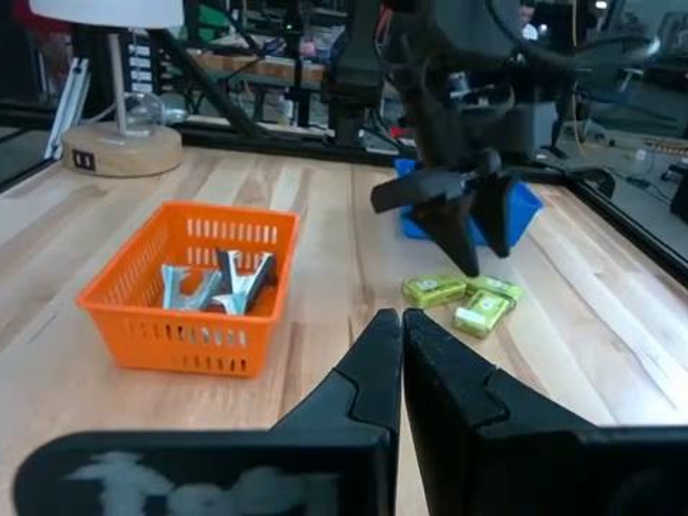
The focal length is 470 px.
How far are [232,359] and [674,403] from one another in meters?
0.31

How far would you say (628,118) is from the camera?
396.9 cm

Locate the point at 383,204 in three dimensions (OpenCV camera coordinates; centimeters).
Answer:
(3.0, -4.0, 35.0)

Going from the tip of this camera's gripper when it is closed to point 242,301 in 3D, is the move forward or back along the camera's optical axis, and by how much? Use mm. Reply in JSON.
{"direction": "forward", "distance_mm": 228}

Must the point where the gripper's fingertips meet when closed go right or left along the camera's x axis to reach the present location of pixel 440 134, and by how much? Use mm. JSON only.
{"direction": "right", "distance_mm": 61}

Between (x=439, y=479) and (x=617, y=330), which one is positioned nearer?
(x=439, y=479)

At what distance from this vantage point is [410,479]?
0.25 meters

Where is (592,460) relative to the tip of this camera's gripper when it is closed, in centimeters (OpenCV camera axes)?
(0.4, -0.3, -7.3)

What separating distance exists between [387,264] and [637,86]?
4.53m

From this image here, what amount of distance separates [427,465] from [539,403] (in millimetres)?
29

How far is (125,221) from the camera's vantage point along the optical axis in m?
0.47

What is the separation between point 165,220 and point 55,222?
0.494 ft

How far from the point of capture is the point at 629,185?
3.67m

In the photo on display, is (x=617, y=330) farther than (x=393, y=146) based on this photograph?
No

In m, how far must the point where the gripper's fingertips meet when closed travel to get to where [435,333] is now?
0.02

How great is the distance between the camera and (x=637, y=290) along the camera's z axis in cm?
46.2

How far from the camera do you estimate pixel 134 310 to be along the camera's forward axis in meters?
0.28

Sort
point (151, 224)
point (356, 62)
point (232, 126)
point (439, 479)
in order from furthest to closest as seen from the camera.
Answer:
1. point (232, 126)
2. point (356, 62)
3. point (151, 224)
4. point (439, 479)

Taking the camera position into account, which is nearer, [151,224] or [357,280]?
[151,224]

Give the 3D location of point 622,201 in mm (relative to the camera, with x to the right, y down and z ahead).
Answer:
(2083, -424, 3358)

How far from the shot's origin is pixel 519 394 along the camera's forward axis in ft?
0.22

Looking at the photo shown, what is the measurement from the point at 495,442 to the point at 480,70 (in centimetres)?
32.1

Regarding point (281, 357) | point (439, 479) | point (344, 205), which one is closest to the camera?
point (439, 479)

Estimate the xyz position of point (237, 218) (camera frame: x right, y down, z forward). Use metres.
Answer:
(-0.088, -0.033, 0.392)

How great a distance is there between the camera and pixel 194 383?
29.5cm

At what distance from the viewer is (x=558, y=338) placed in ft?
1.23

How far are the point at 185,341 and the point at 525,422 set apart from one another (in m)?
0.26
